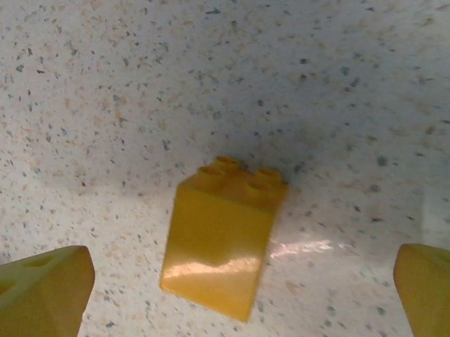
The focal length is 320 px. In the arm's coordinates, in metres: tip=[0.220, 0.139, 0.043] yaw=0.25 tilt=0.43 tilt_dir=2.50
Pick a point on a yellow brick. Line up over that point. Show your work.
Yellow brick: at (223, 251)
Where the gripper would land: (246, 255)
Offset right in the picture ≈ -0.008 m
Offset up in the picture ≈ 0.000 m
Picture right, in the arm's axes = (cos(yaw), sin(yaw)) = (cos(0.25), sin(0.25)) = (0.969, 0.247)
Picture up, in the arm's axes = (-sin(yaw), cos(yaw)) = (-0.247, 0.969)
Move = offset right × picture right + offset up × picture up = -0.008 × (0.969, 0.247) + 0.000 × (-0.247, 0.969) = (-0.008, -0.002) m
Target = tip + move = (0.220, 0.139) + (-0.008, -0.002) = (0.212, 0.137) m
Length of the move = √((-0.008)² + (-0.002)²) = 0.008 m
Lined up already (within 0.02 m)? 0.008 < 0.02, so yes
